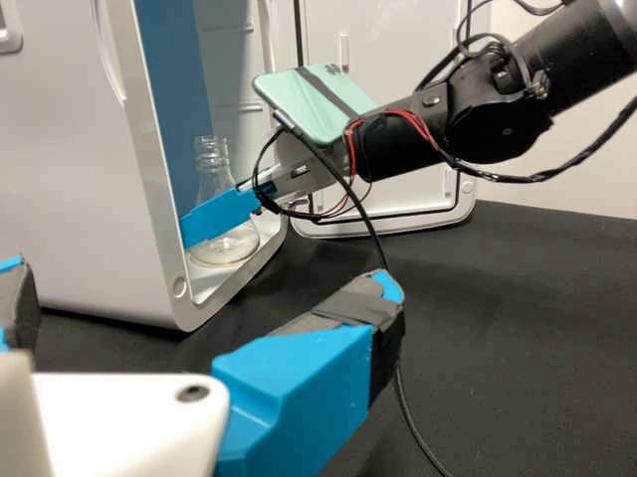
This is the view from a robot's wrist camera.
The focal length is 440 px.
Question: From the camera, how far is point (149, 35) (millimeters)? Roughly is fine. Just the number.
Answer: 469

Question: Tell me the distance between the camera and point (184, 287). Report lengths in millimeters. Roughly is fine. Just the number.
Answer: 401

Question: In this picture, how far from the camera is point (455, 342) (millimeters)? Roughly is fine. Just the number.
Answer: 393

Question: From where this photo was taken, how far away is point (118, 181) (millimeters)? Roughly is fine. Just the number.
Answer: 351

